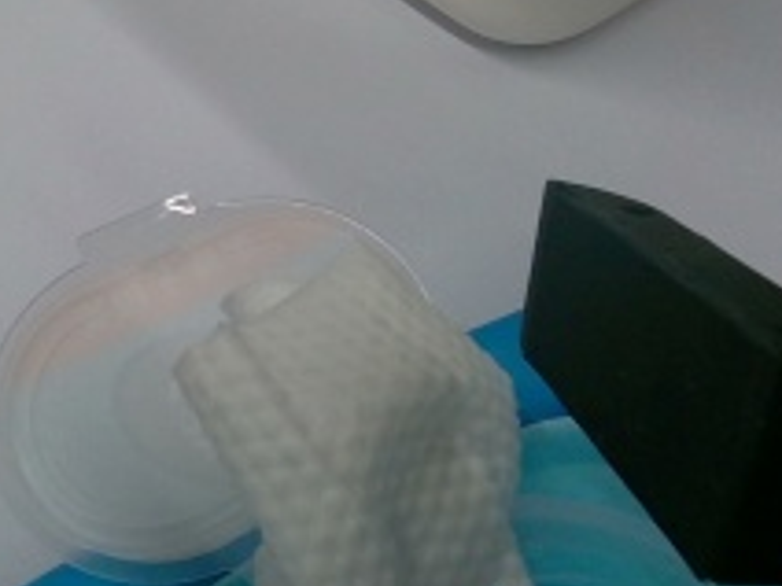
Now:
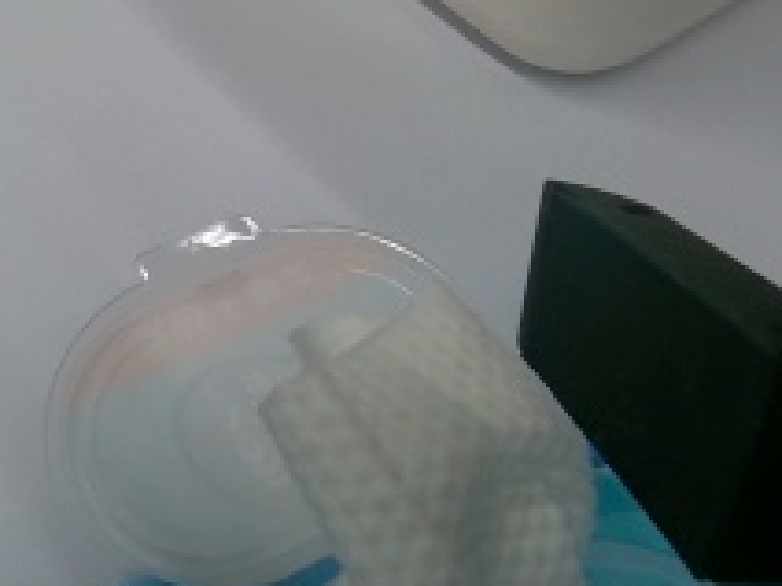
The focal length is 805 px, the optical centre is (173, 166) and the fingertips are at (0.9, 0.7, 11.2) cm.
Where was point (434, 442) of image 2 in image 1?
[344, 395]
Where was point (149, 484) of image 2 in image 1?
[88, 459]
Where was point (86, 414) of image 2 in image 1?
[27, 391]
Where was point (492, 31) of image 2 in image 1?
[450, 8]
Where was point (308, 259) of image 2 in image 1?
[249, 233]
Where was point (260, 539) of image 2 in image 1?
[198, 509]
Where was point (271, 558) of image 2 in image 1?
[209, 526]
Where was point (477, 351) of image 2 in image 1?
[397, 308]
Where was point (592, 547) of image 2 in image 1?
[519, 499]
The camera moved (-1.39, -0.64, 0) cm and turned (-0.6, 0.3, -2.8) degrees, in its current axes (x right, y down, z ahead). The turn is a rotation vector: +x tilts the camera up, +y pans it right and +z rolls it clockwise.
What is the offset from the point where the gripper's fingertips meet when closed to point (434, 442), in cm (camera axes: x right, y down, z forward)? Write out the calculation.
In image 1: (344, 395)
Lens distortion: small
Corrected for the turn = (344, 395) rotated by (0.6, -0.3, 2.8) degrees = (328, 394)
Disparity in x = 328 - 434 = -106 px
Pixels from centre = 328 - 173 = 155 px
Depth = (focal length × move right - pixels from centre × move ahead) / disparity = (805 × (-1.39) - 155 × 0) / (-106) = (-1118.95 - 0) / (-106) = -1118.95 / (-106) = 10.6 cm
Right of the camera = (x - centre x) × depth / focal length = (434 - 173) × 10.6 / 805 = 3.4 cm
Down from the camera = (y - centre y) × depth / focal length = (442 - 166) × 10.6 / 805 = 3.6 cm
From the fingertips = (right, down, depth) - fingertips = (3.4, 3.6, 10.6) - (0.9, 0.7, 11.2) = (2.5, 2.9, -0.6) cm
If I closed now, would that point be between the fingertips? no
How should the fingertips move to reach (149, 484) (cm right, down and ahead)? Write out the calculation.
In image 1: (88, 459)
Lens distortion: small
Corrected for the turn = (88, 459) rotated by (0.6, -0.3, 2.8) degrees = (70, 445)
Disparity in x = 70 - 149 = -79 px
Pixels from centre = 70 - 173 = -103 px
Depth = (focal length × move right - pixels from centre × move ahead) / disparity = (805 × (-1.39) - (-103) × 0) / (-79) = (-1118.95 - 0) / (-79) = -1118.95 / (-79) = 14.2 cm
Right of the camera = (x - centre x) × depth / focal length = (149 - 173) × 14.2 / 805 = -0.4 cm
Down from the camera = (y - centre y) × depth / focal length = (484 - 166) × 14.2 / 805 = 5.6 cm
From the fingertips = (right, down, depth) - fingertips = (-0.4, 5.6, 14.2) - (0.9, 0.7, 11.2) = (-1.3, 4.9, 3.0) cm
If I closed now, would that point be between the fingertips? no
